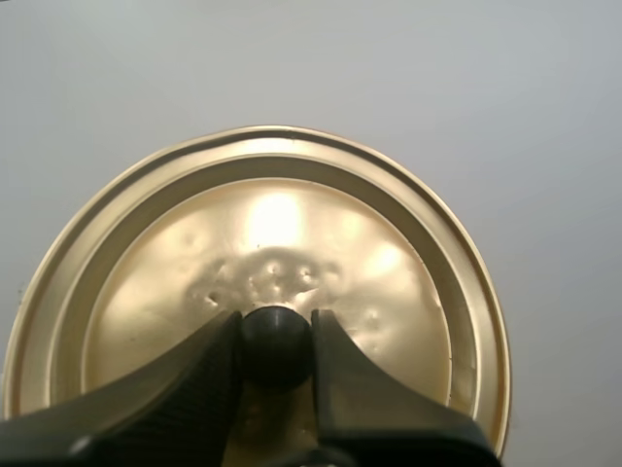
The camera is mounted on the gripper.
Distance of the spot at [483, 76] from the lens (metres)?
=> 0.26 metres
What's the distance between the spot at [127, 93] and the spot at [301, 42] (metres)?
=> 0.12 metres
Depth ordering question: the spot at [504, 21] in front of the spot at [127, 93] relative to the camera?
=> no
